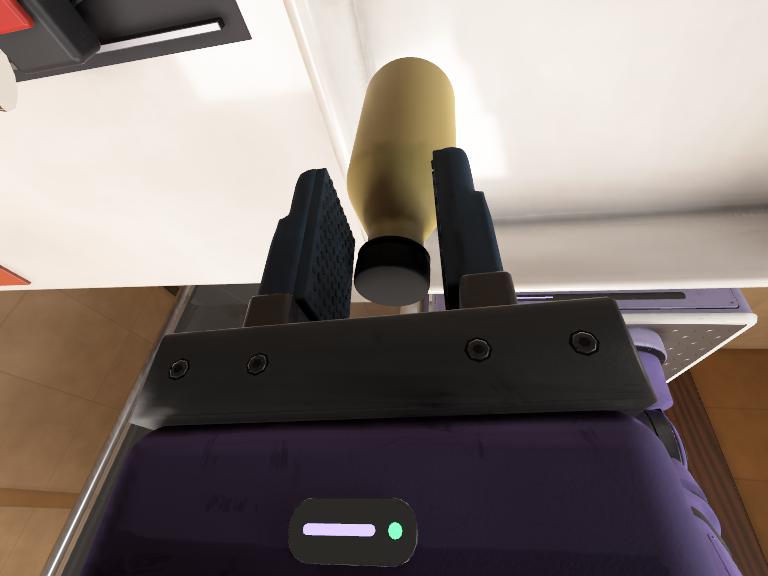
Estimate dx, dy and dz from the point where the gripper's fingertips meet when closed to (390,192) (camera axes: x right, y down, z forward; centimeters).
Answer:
(0.1, -0.7, 1.1)

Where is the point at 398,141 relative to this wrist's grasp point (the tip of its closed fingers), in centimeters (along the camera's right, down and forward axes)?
(0.4, -2.8, 1.4)

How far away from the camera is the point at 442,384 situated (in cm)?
6.0

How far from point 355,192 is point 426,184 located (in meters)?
0.031

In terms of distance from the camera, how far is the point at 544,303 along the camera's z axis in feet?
0.215

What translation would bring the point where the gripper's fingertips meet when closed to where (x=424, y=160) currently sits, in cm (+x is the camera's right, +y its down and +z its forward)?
(1.5, -2.0, 1.3)

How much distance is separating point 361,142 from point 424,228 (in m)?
0.049

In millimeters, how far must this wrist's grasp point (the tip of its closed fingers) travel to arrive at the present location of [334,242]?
27

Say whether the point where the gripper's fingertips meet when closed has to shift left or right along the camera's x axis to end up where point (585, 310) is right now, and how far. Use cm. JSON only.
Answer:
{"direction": "right", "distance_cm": 3.5}

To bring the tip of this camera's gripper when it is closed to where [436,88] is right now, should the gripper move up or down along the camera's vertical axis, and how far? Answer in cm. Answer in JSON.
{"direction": "up", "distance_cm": 6.6}

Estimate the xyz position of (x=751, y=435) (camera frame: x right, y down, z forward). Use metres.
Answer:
(2.471, 0.992, 2.333)

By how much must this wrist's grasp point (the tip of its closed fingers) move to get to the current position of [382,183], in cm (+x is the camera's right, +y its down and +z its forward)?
(-0.2, -1.1, 1.2)

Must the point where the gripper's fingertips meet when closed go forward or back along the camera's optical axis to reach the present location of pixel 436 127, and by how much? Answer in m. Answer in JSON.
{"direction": "forward", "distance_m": 0.025}

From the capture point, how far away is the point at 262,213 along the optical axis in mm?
537

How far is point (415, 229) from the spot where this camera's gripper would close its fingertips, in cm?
1.7

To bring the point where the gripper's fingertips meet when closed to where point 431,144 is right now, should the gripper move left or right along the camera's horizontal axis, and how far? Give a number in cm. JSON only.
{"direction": "right", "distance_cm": 1.8}

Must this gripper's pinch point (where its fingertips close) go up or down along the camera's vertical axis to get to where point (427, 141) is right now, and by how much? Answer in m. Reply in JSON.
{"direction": "up", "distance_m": 0.029}

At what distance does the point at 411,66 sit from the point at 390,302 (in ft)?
0.400

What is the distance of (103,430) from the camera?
2.055 meters

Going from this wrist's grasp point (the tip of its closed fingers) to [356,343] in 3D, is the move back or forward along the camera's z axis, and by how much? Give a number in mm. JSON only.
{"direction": "back", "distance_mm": 59}
